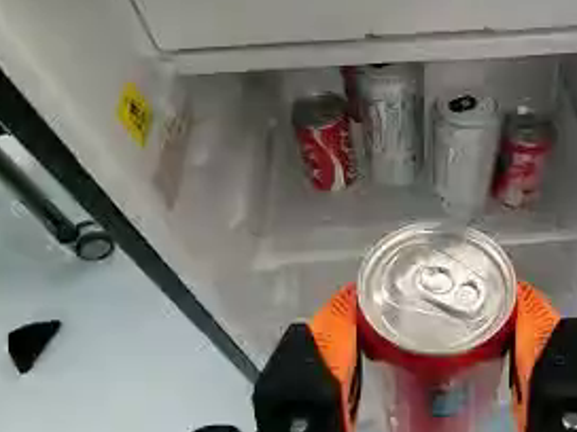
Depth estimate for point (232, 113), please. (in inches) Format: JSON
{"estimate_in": 19.0}
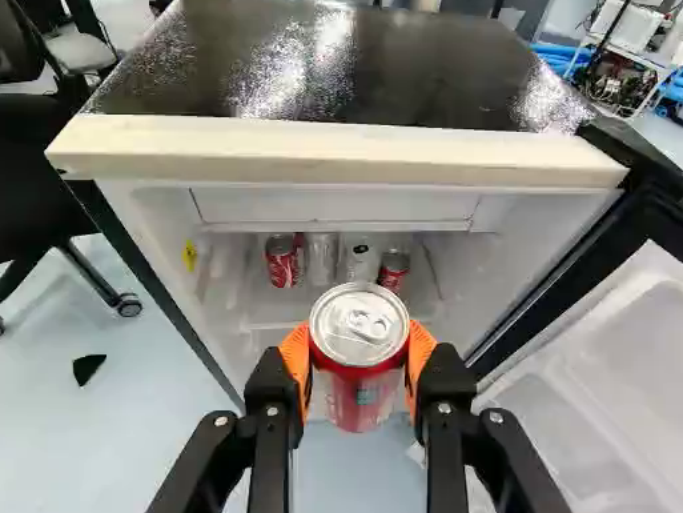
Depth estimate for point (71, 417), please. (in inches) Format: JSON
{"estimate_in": 32.2}
